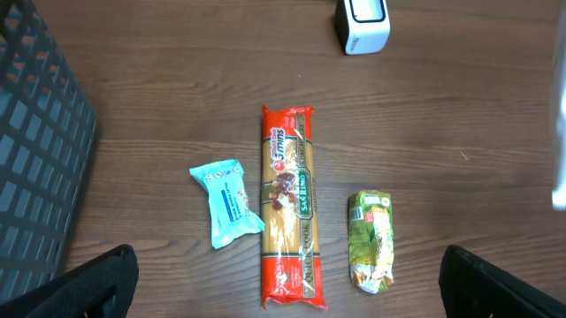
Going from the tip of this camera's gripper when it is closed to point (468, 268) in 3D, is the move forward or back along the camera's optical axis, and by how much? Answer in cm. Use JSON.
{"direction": "back", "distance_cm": 1.7}

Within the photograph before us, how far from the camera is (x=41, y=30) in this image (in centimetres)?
29.5

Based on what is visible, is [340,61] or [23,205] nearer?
[23,205]

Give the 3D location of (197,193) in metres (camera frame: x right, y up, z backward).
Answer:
(-0.134, -0.053, -0.445)

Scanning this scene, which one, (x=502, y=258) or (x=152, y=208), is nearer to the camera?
(x=152, y=208)

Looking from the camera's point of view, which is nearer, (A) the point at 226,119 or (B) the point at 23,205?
(B) the point at 23,205

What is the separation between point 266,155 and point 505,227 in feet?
1.396

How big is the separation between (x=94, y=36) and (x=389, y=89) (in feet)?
1.911

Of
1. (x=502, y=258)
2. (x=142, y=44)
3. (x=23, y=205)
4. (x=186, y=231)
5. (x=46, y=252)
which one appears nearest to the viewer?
(x=23, y=205)

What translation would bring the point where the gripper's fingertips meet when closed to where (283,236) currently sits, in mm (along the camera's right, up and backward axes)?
(0, -74, -308)

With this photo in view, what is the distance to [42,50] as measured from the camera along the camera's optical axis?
0.297 m

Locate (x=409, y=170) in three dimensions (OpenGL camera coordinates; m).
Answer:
(0.223, -0.020, -0.508)

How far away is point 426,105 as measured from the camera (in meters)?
0.572

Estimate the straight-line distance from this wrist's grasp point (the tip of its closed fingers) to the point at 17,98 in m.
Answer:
0.311

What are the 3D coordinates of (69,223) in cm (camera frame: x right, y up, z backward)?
(-27.8, -8.2, -36.8)

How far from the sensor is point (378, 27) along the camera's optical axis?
55.8 cm

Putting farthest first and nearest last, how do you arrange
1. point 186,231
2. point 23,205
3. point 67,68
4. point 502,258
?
point 502,258
point 186,231
point 67,68
point 23,205

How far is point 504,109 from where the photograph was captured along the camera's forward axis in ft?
1.949

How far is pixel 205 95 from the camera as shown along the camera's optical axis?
518 mm

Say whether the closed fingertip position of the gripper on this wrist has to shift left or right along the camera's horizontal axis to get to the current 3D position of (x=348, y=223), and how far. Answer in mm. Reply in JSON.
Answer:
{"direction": "right", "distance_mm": 104}

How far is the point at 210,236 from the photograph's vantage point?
422 mm

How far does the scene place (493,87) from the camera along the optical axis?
0.615m

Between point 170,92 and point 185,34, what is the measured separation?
0.462 ft

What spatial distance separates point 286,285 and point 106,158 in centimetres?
33.7

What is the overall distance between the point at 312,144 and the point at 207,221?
0.711 ft

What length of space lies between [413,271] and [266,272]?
0.229 metres

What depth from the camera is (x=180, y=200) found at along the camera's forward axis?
0.438 meters
